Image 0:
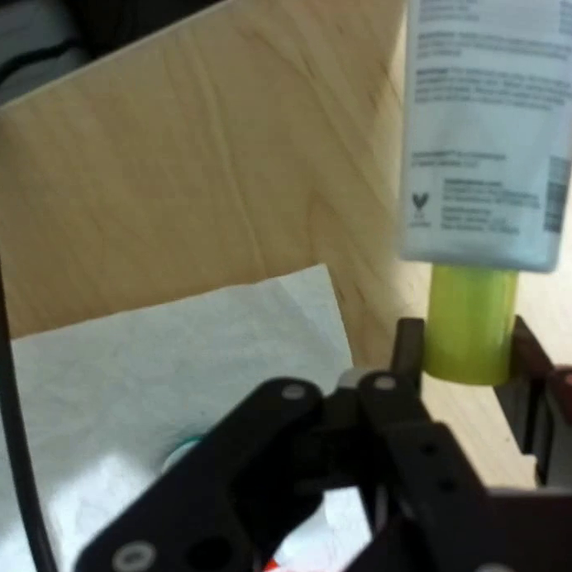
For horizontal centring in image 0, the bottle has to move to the left.
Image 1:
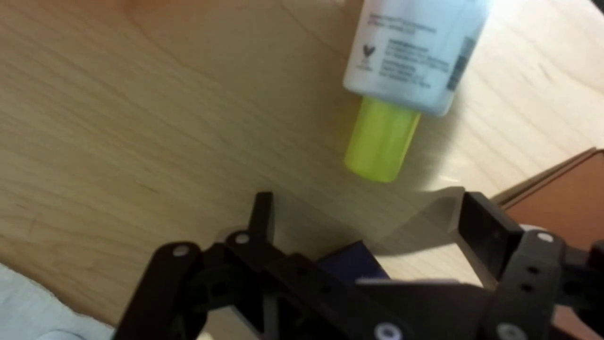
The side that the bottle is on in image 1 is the right.
